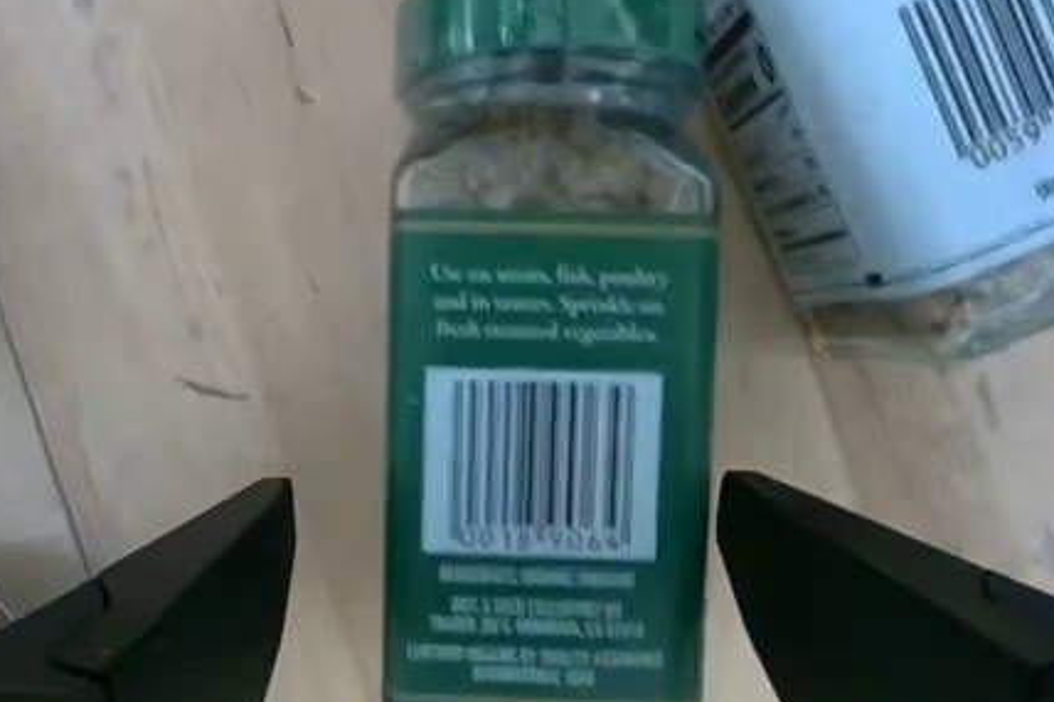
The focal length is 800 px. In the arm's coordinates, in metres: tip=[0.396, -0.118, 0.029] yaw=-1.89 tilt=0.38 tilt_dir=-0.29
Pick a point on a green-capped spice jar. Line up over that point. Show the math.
Green-capped spice jar: at (547, 378)
Going straight down, the gripper lands at: (498, 499)
Offset right in the image: about 0.005 m
Offset up in the image: about 0.016 m
Image right, in the arm's axes = (cos(yaw), sin(yaw)) = (cos(-1.89), sin(-1.89)) = (-0.314, -0.949)
Image up, in the arm's axes = (-sin(yaw), cos(yaw)) = (0.949, -0.314)
Move = offset right * image right + offset up * image up = 0.005 * (-0.314, -0.949) + 0.016 * (0.949, -0.314) = (0.014, -0.010) m
Goal = tip + move = (0.396, -0.118) + (0.014, -0.010) = (0.410, -0.128) m
Length of the move = sqrt(0.014^2 + (-0.010)^2) = 0.017 m
Lined up before the move (within 0.02 m)? 0.017 < 0.02, so yes
